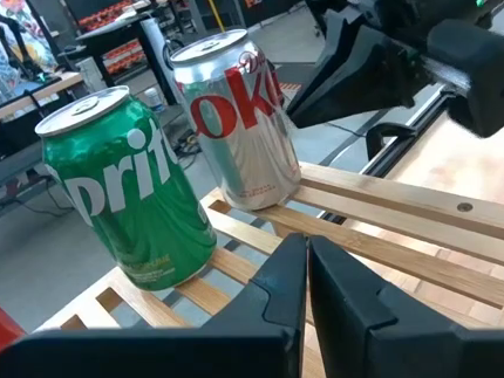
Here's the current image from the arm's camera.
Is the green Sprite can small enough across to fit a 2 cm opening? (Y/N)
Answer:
N
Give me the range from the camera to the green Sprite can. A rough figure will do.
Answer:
The distance between the lens and the green Sprite can is 20 cm.
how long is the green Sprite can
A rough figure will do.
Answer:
A ruler laid along the green Sprite can would read about 12 cm.
